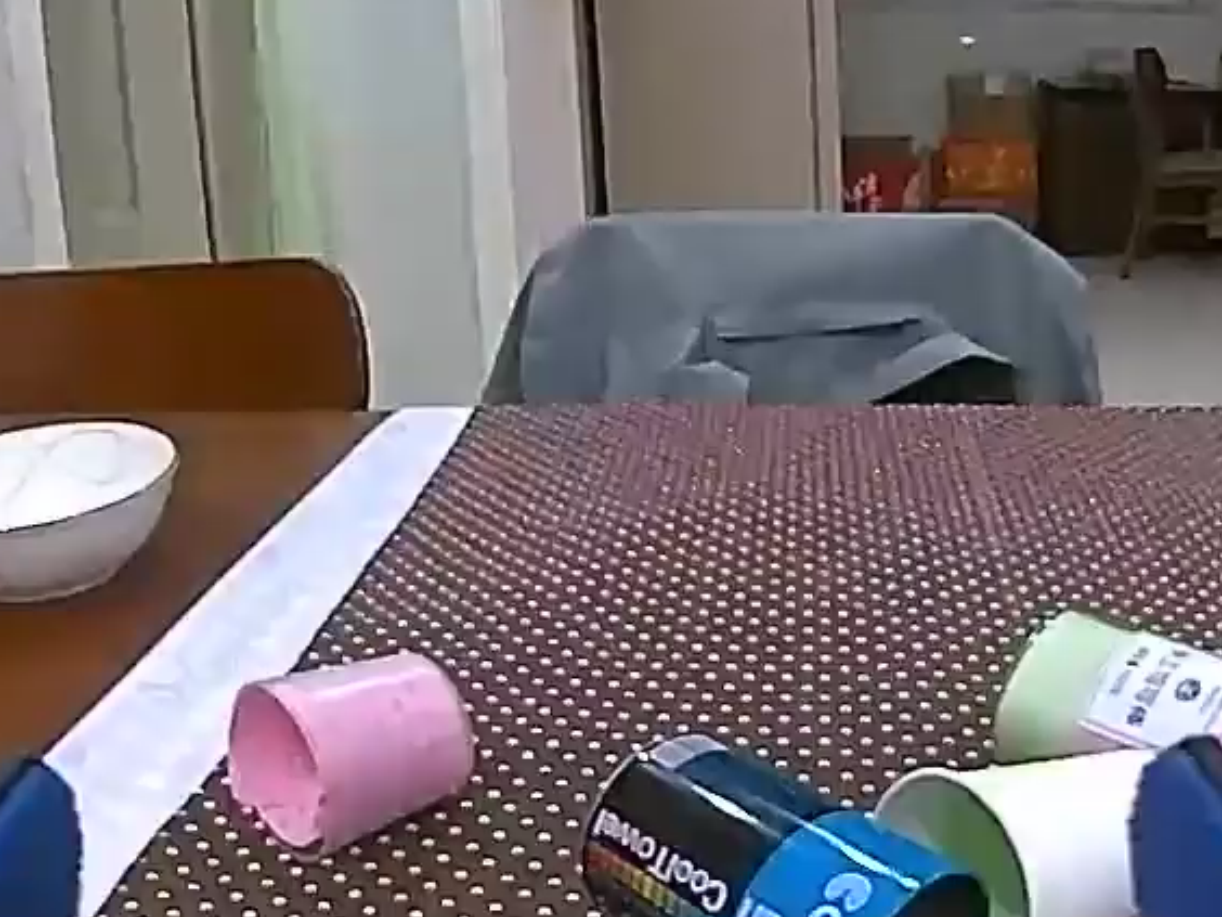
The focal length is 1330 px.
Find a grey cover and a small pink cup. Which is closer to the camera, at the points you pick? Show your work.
Grey cover: pixel (677, 302), depth ≈ 114.3 cm
Small pink cup: pixel (328, 753), depth ≈ 43.1 cm
Compare the depths: 43.1 < 114.3
Closer: small pink cup
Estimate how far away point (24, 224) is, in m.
1.581
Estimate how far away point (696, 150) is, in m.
4.021
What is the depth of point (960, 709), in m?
0.520
